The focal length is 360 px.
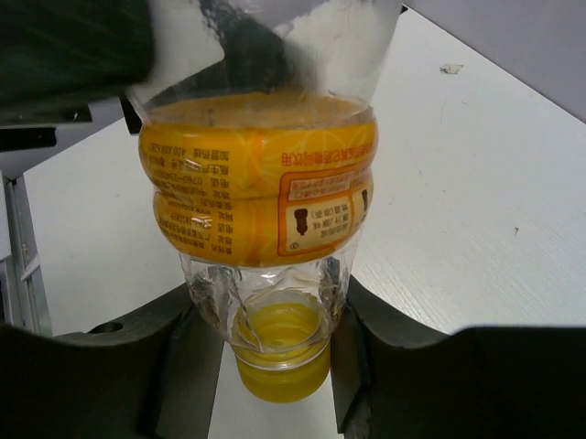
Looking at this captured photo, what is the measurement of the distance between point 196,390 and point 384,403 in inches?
2.11

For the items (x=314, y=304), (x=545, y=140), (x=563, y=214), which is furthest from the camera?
(x=545, y=140)

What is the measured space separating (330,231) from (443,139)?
44.3 centimetres

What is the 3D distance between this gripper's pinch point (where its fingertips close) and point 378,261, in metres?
0.278

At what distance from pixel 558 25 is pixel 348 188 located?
487 mm

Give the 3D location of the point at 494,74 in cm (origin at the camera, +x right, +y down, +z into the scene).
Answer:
(28.2, -21.1, 49.6)

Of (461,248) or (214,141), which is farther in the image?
(461,248)

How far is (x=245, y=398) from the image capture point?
364 millimetres

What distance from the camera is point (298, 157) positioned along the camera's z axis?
6.9 centimetres

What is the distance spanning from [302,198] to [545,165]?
0.460m

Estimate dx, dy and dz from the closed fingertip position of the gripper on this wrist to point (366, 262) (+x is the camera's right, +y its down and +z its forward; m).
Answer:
(0.090, 0.026, 0.259)

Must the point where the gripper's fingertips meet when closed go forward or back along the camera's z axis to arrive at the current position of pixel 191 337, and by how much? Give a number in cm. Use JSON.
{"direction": "back", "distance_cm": 6.1}

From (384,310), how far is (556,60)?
1.631 ft

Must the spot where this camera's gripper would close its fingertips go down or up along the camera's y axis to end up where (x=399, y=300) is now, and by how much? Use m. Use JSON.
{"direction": "down", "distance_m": 0.064}

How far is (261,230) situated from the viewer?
0.074 metres

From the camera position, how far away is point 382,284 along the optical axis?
39.3 centimetres

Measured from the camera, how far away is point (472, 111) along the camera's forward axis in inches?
18.75

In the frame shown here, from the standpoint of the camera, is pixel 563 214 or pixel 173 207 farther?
pixel 563 214

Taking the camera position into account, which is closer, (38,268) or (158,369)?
(158,369)

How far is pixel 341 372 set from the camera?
10.2cm

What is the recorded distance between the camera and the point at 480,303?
0.365 m

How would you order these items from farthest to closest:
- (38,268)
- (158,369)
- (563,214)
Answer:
(38,268), (563,214), (158,369)

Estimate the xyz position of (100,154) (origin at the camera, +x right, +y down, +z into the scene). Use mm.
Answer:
(-314, -115, 579)

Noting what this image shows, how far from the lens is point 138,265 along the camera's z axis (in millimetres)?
464

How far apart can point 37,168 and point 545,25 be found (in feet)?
2.492

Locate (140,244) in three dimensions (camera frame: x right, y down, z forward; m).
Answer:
(-0.205, 0.026, 0.479)

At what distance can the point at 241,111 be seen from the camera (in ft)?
0.229
